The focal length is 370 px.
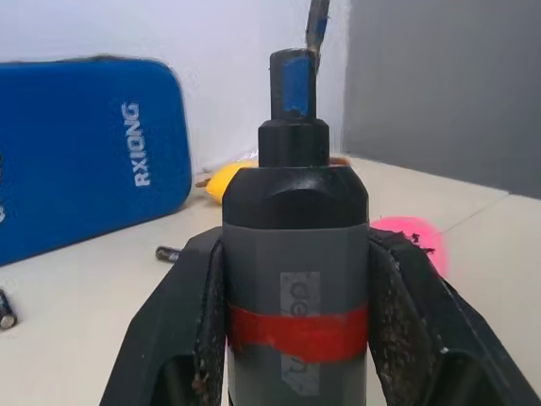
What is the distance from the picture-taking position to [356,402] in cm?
8.2

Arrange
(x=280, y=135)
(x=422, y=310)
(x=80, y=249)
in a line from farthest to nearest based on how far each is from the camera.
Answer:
(x=80, y=249), (x=280, y=135), (x=422, y=310)

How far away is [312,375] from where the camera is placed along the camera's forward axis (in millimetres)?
76

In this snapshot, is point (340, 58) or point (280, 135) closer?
point (280, 135)

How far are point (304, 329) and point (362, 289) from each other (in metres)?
0.01

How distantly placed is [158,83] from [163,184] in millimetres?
125

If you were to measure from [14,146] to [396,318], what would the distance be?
0.41 meters

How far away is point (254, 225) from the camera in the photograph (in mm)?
77

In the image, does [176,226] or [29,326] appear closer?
[29,326]

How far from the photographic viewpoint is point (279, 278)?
7.5cm

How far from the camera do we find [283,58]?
8.5 centimetres

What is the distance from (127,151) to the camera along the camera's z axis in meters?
0.44

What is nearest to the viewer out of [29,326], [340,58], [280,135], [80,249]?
[280,135]

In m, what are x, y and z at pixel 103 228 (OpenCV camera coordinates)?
(-0.200, 0.031, 0.442)

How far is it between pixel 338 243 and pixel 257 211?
17 mm

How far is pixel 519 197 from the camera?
0.54 m

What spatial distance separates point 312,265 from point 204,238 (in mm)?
27

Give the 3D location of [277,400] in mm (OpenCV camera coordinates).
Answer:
(1, 42, 78)

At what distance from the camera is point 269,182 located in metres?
0.08

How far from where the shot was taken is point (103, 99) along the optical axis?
0.40 metres

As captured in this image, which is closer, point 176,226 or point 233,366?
point 233,366

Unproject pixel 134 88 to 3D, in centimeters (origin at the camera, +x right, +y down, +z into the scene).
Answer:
(-15.4, -13.1, 42.2)

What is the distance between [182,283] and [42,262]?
392mm
